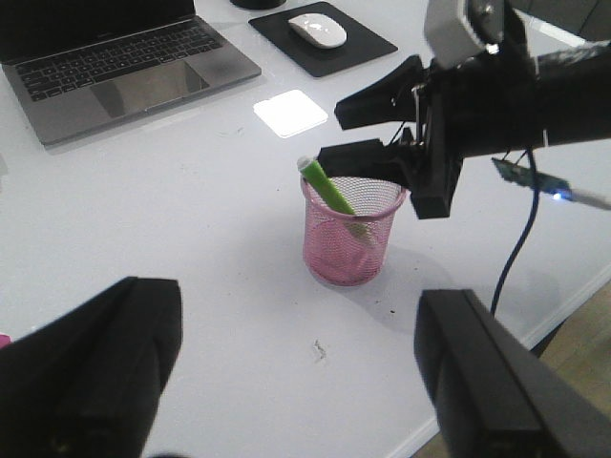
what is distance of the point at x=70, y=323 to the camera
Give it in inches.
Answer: 3.4 in.
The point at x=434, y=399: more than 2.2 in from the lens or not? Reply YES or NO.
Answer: YES.
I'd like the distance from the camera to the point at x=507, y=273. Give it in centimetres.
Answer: 45.1 cm.
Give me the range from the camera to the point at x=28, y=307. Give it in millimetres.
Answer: 411 mm.
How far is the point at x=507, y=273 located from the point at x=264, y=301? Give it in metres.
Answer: 0.232 m.
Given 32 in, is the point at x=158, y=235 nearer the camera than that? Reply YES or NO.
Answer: YES.
